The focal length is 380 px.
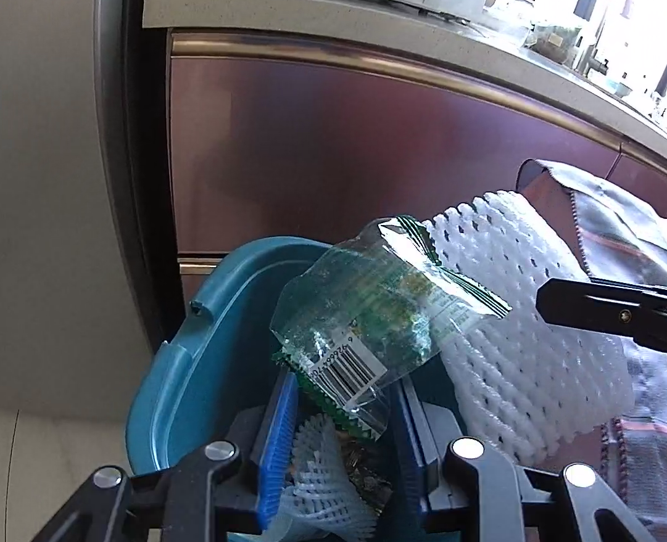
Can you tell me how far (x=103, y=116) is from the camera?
29.1 cm

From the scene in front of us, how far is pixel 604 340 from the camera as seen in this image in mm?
130

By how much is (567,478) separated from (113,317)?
0.54 metres

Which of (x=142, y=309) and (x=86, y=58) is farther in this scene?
(x=142, y=309)

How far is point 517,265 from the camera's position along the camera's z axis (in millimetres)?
155

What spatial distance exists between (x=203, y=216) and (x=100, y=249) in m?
0.15

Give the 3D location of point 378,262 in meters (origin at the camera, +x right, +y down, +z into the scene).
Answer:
(0.016, -0.003, 0.133)

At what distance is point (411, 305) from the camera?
12.4cm

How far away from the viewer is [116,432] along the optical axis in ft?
2.21

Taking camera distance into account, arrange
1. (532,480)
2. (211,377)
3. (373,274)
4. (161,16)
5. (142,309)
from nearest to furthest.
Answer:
1. (532,480)
2. (373,274)
3. (211,377)
4. (161,16)
5. (142,309)

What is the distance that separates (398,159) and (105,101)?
361 millimetres

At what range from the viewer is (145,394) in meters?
0.15

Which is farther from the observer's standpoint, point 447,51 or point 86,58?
point 447,51

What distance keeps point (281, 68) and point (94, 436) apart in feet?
2.60

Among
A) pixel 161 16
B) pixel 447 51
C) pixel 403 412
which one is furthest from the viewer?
pixel 447 51

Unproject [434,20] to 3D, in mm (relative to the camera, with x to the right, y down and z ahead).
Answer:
(139, -353, 436)

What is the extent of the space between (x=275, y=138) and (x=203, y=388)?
32.9 cm

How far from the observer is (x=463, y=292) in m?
0.13

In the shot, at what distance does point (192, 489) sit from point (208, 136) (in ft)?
1.40

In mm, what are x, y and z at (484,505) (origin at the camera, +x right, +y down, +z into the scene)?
(29, 45, 59)

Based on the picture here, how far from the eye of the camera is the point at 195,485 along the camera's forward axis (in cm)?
6.5

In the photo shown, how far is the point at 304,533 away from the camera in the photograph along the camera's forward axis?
0.24m

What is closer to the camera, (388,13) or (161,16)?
(161,16)
